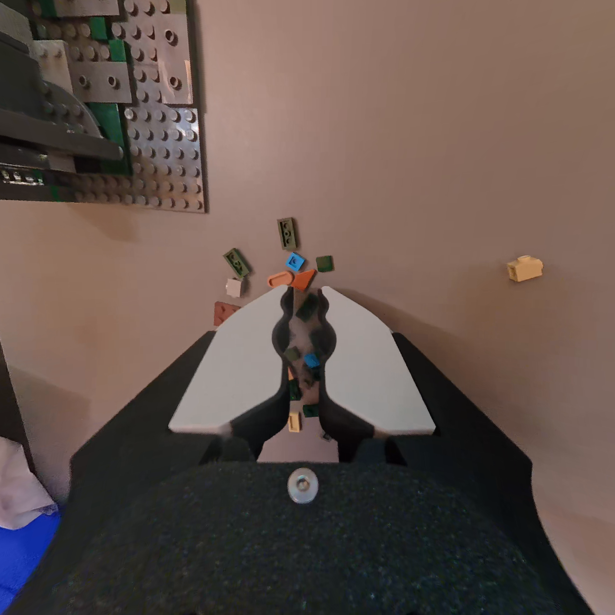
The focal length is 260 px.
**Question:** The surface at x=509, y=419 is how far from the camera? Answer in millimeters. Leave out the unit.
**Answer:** 155

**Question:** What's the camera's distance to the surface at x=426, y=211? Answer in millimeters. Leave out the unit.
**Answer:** 126

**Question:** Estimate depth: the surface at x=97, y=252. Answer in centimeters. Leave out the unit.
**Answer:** 16.5

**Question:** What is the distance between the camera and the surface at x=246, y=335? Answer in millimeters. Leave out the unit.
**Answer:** 92

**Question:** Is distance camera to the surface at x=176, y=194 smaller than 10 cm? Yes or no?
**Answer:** No

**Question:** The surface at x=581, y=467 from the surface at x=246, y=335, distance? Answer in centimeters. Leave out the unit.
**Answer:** 21.7

